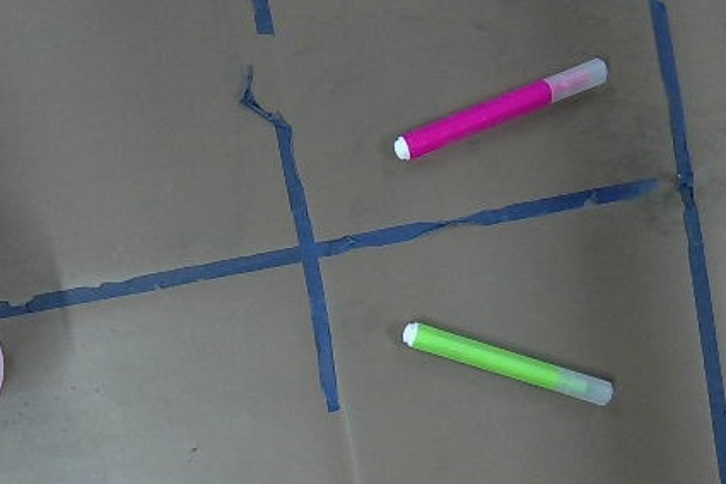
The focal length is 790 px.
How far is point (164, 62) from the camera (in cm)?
48.6
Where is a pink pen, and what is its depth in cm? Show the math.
Location: (458, 125)
Endpoints: (395, 151), (606, 67)
Size in pixels = √((606 − 395)² + (151 − 67)²) = 227 px
Physical size ≈ 13.6 cm
Distance from the camera = focal length × physical size ÷ size in pixels = 790 × 13.6 ÷ 227 = 47.3 cm
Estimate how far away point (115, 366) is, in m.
0.50
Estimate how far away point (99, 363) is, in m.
0.50
